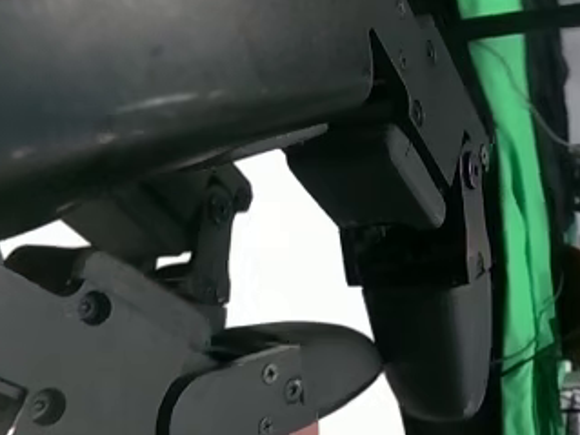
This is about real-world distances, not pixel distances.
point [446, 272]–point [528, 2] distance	109.4 cm
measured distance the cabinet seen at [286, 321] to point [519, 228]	not in frame
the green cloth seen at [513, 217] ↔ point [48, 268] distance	95.4 cm
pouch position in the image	not in frame
